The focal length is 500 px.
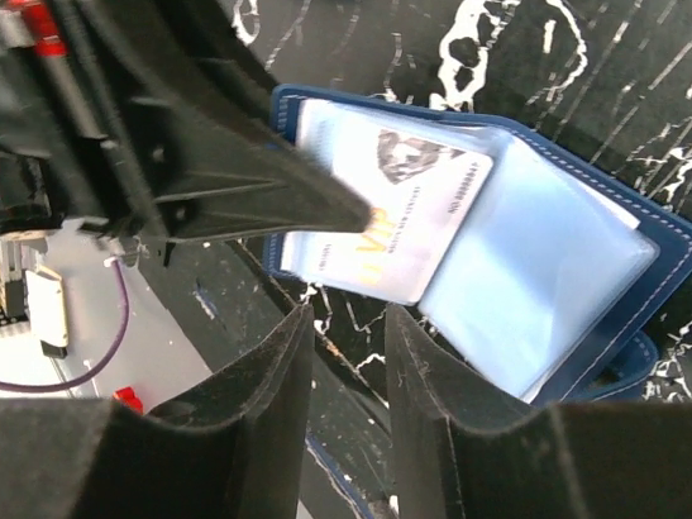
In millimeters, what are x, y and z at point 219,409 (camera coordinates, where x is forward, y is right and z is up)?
(73, -18, -22)

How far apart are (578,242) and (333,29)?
165 mm

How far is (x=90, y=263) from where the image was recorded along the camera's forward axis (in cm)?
61.4

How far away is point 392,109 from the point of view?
170 mm

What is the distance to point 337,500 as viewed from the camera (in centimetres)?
33.4

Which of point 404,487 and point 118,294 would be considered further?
point 118,294

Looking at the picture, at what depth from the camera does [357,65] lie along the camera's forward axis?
0.245m

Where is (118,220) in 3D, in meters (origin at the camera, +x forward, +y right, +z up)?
(0.182, -0.083, 0.014)

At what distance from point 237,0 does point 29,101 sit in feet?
0.643

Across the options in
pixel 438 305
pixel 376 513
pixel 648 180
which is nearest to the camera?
pixel 648 180

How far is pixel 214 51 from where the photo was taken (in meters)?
0.167

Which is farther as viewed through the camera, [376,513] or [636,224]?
[376,513]

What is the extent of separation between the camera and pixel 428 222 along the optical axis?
0.654ft

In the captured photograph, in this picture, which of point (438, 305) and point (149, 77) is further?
point (438, 305)

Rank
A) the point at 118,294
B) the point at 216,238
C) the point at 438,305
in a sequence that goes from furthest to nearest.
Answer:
the point at 118,294 → the point at 438,305 → the point at 216,238

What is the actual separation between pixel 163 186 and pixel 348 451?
0.216 metres

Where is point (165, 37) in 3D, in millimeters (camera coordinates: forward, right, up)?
(148, -54, 67)

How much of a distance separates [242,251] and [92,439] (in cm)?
33.4

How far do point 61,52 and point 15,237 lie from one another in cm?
32.9

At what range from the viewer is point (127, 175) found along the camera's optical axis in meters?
0.171

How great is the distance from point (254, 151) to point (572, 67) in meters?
0.117

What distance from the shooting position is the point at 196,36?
6.45 inches

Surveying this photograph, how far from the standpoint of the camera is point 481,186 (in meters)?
0.187
